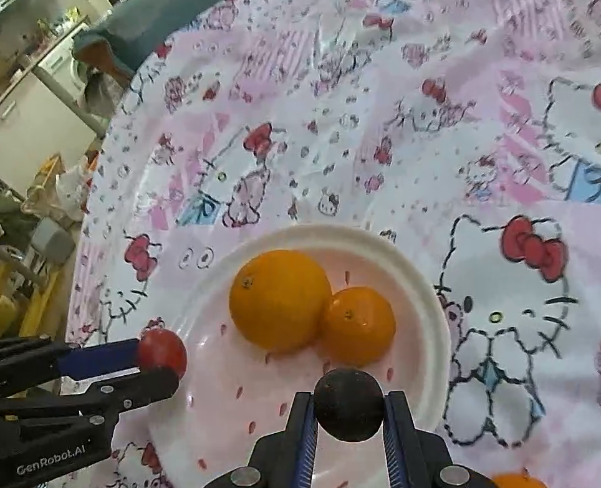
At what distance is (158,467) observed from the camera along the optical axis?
23.4 centimetres

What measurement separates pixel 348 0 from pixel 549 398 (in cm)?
50.1

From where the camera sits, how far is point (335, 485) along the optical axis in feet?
0.56

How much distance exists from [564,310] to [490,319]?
0.04m

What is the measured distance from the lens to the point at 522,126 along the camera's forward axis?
9.64 inches

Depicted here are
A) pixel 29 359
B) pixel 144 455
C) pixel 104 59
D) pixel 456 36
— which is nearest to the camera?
pixel 29 359

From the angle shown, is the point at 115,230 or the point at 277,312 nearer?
the point at 277,312

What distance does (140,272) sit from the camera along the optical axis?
13.24 inches

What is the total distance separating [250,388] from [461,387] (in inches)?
5.31

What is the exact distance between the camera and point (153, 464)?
0.24 meters

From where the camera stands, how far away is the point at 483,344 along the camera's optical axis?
0.18 metres

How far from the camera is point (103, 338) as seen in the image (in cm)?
30.8

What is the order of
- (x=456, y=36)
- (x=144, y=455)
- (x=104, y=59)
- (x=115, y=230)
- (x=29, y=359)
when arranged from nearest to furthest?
(x=29, y=359), (x=144, y=455), (x=456, y=36), (x=115, y=230), (x=104, y=59)

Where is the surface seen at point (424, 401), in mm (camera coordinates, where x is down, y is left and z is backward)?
(76, -59, -168)

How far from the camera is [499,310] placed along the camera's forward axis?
18.4 centimetres

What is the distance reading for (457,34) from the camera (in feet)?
1.10

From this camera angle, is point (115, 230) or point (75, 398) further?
point (115, 230)

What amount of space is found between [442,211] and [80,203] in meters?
1.98

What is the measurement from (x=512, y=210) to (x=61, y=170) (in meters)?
2.25

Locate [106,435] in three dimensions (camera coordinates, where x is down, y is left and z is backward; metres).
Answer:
(0.076, 0.086, -0.134)

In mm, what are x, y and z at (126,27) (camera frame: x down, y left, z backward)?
(-321, 257, -452)

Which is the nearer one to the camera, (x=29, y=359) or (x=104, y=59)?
(x=29, y=359)

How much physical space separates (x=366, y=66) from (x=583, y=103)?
0.21 metres
